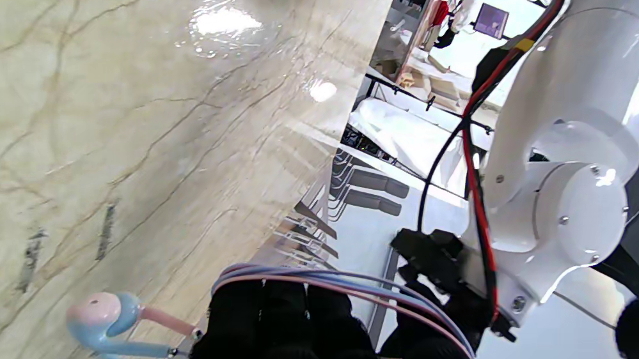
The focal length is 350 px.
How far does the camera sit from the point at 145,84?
0.782ft

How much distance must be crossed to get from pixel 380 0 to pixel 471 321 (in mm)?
681

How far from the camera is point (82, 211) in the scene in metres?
0.238

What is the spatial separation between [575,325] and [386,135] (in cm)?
367.7

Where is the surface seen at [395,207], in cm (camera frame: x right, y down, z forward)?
(27.8, 10.1, 123.7)

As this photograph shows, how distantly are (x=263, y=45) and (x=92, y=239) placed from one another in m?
0.229

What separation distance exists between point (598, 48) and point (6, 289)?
40.7 centimetres

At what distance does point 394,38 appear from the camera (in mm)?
2655

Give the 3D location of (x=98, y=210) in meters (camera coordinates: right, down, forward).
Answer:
(-0.149, 0.021, 0.251)

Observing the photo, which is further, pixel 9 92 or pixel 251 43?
pixel 251 43

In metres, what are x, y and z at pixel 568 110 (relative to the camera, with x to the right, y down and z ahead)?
(0.178, -0.049, 0.234)

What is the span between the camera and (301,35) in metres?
0.435

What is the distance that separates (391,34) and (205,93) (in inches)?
103.67

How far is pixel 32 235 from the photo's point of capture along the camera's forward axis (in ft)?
0.691

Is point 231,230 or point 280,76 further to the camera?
point 231,230

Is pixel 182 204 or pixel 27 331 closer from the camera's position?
pixel 27 331

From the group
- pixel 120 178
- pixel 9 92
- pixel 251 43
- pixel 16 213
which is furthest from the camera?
pixel 251 43

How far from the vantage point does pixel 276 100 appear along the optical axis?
45.3 cm

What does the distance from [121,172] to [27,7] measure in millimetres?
118

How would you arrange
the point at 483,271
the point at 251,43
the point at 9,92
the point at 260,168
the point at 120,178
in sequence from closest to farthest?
the point at 9,92 → the point at 483,271 → the point at 120,178 → the point at 251,43 → the point at 260,168

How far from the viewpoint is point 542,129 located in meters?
0.243

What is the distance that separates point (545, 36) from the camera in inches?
10.59

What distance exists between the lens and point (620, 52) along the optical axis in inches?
8.97
